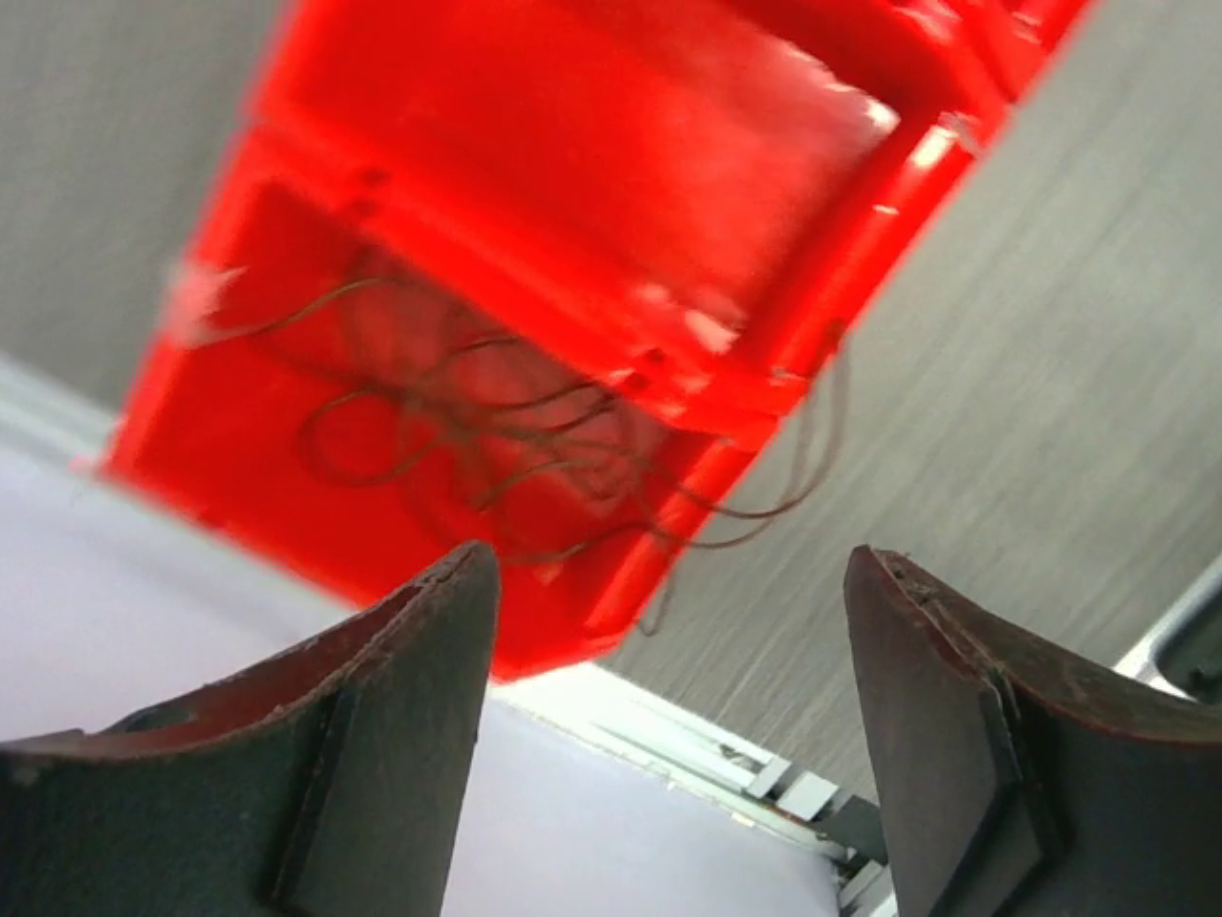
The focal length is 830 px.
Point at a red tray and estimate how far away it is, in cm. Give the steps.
Position in the image: (258, 463)
Opposite edges: (172, 298), (665, 572)
Span in pixels = √((665 − 172)² + (572 − 298)²) = 564 px
Actual span ≈ 17.9 cm
Depth = focal length × actual span ÷ span in pixels = 830 × 17.9 ÷ 564 = 26.3 cm
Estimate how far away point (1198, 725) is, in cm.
6.3
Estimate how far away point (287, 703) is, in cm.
7.8
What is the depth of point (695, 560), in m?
0.350
